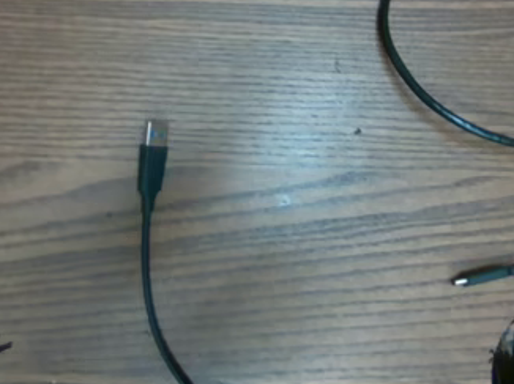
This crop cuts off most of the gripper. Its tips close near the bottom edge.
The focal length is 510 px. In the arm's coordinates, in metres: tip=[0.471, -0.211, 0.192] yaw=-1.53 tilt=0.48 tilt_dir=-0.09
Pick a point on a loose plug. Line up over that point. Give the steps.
Loose plug: pixel (152, 151)
Where the gripper would land: (225, 253)
Offset right in the image ≈ -0.041 m
Offset up in the image ≈ 0.057 m
Image right, in the arm's axes = (cos(yaw), sin(yaw)) = (cos(-1.53), sin(-1.53)) = (0.041, -0.999)
Image up, in the arm's axes = (-sin(yaw), cos(yaw)) = (0.999, 0.041)
Move = offset right × image right + offset up × image up = -0.041 × (0.041, -0.999) + 0.057 × (0.999, 0.041) = (0.055, 0.043) m
Goal = tip + move = (0.471, -0.211) + (0.055, 0.043) = (0.526, -0.168) m
Distance to move = √(0.055² + 0.043²) = 0.070 m
Lined up before moving (within 0.02 m)? 0.070 ≥ 0.02, so no
